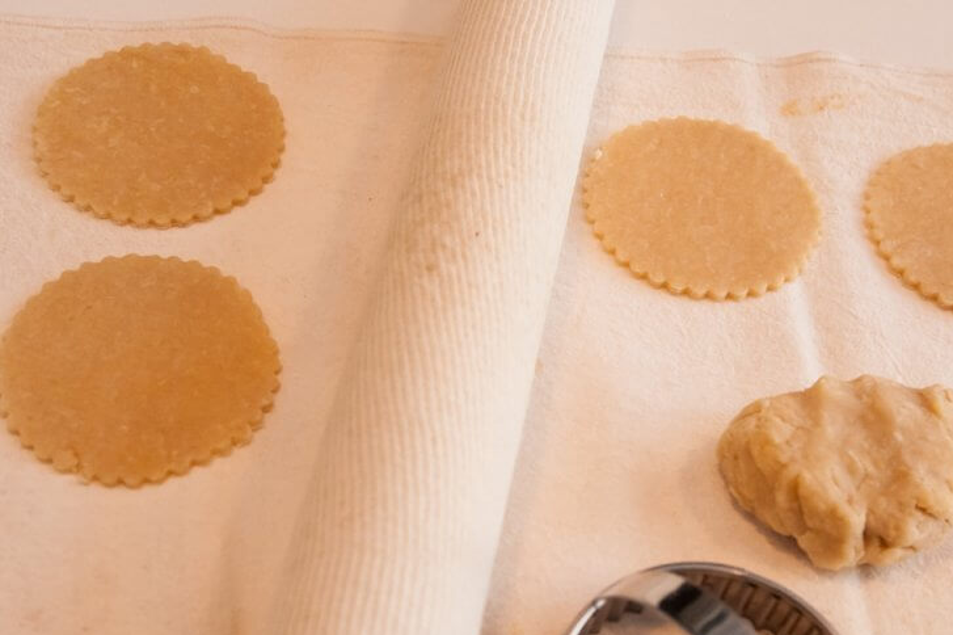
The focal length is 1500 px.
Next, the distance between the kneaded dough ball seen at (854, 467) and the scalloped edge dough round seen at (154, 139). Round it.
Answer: 28 centimetres
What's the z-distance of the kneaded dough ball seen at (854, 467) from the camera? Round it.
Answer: 46 centimetres
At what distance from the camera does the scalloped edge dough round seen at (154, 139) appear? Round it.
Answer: 54 centimetres
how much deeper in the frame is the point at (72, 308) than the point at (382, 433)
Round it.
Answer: 7 centimetres
